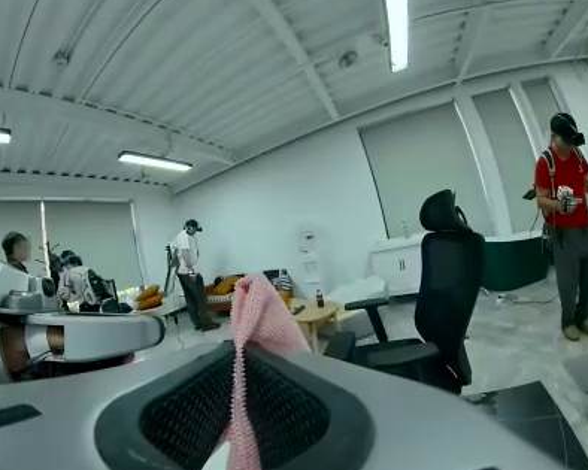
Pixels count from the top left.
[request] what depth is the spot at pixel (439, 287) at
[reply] 989 millimetres
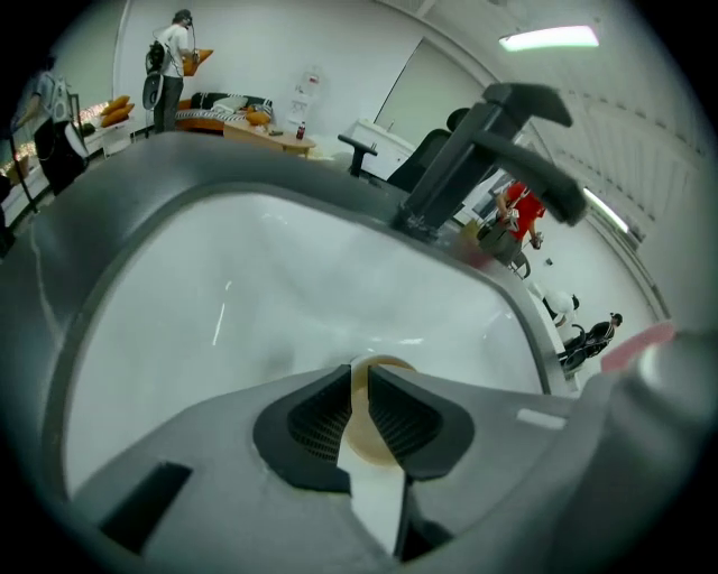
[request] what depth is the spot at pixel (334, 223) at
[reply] 147 millimetres
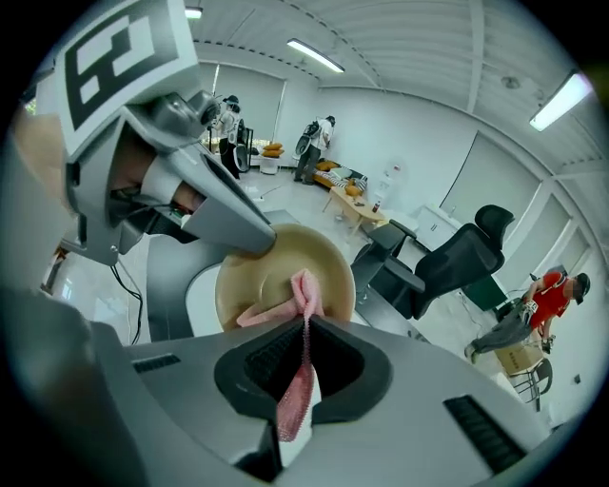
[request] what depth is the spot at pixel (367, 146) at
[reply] 2661 millimetres
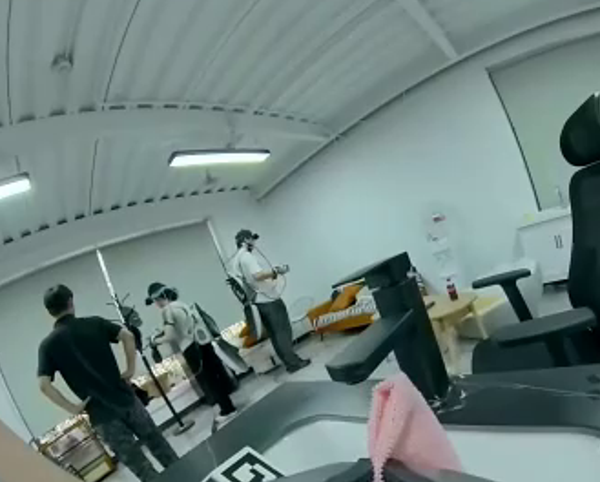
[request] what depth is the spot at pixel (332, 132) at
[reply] 3790 millimetres
